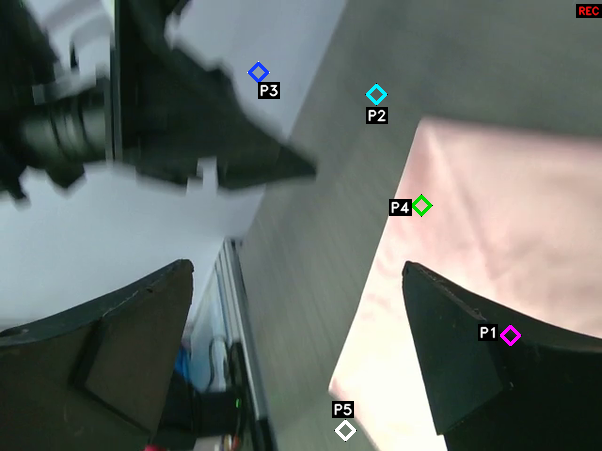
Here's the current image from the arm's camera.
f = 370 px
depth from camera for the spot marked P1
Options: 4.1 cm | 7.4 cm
7.4 cm
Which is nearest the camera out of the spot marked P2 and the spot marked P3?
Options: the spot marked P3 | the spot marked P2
the spot marked P2
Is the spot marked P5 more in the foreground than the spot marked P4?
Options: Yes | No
No
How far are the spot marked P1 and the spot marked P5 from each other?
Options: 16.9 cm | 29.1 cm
29.1 cm
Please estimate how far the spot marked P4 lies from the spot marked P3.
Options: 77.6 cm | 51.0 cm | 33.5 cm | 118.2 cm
33.5 cm
